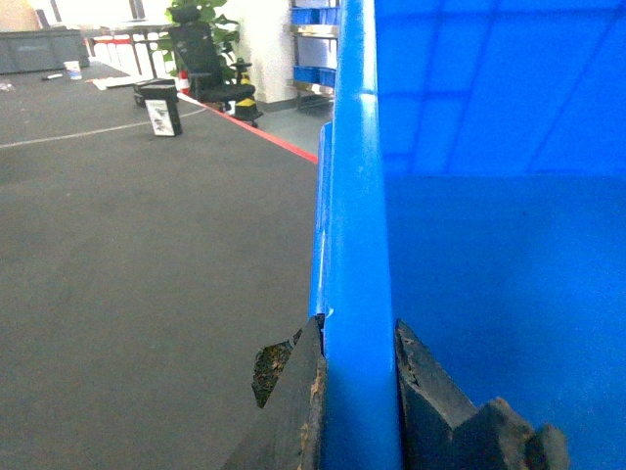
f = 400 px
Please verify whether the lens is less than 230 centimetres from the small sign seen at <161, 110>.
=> yes
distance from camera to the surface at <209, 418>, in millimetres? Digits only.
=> 370
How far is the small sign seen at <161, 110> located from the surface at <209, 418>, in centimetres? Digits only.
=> 105.7
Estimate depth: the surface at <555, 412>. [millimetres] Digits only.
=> 231
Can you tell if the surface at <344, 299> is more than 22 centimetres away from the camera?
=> no
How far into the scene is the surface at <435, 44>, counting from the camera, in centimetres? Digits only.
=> 23.3
